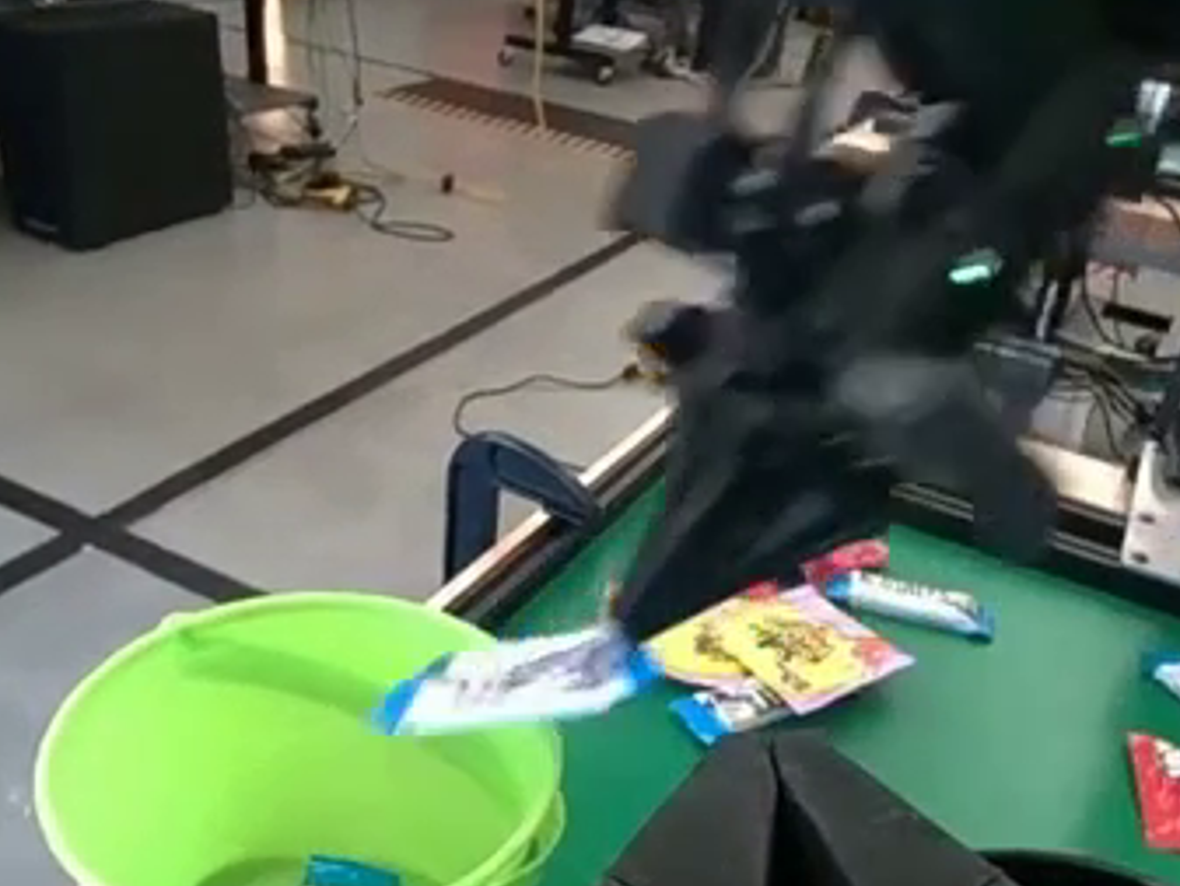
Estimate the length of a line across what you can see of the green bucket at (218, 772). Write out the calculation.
True size ≈ 13.9 cm
Opposite edges: (36, 803), (561, 803)
Apparent size = 561 - 36 = 525 px
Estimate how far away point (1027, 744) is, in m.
0.549
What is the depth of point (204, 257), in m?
3.240
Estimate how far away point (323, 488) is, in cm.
230.8
